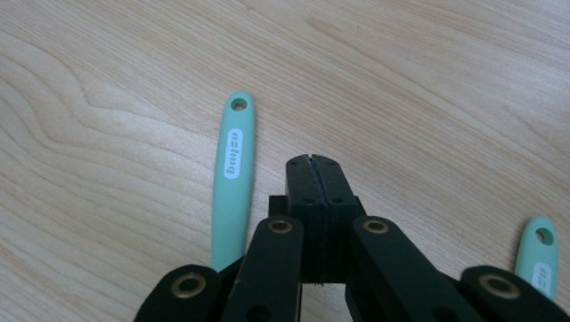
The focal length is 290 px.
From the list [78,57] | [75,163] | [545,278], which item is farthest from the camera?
[78,57]

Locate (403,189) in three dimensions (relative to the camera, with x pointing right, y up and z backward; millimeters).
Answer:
(56, -14, -137)

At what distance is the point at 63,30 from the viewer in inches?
6.52

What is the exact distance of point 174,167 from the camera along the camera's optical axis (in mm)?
139

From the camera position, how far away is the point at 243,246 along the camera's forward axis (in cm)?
12.4

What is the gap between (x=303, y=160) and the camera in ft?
0.371

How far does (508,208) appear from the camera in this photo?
13.4cm

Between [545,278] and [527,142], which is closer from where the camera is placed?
[545,278]

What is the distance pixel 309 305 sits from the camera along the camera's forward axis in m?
0.119

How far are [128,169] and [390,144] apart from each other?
0.418 feet

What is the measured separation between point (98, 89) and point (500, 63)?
22.0 cm

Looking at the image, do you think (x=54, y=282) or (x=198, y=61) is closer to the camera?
(x=54, y=282)

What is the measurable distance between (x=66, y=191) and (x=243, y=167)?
0.275 feet

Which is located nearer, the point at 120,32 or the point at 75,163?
the point at 75,163

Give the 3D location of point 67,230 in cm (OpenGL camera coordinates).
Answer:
(-9.6, -3.1, -12.8)

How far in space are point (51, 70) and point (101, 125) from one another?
4.7cm

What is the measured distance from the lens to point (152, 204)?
13.3 centimetres

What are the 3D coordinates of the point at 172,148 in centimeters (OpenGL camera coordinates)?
(-5.4, 0.6, -14.2)

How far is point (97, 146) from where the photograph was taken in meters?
0.142

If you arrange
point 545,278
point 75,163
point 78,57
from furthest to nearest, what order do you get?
point 78,57 > point 75,163 > point 545,278

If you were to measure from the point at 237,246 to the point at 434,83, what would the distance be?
13.2 cm

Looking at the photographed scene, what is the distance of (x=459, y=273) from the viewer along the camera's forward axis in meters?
0.125

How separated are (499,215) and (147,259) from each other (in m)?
0.159
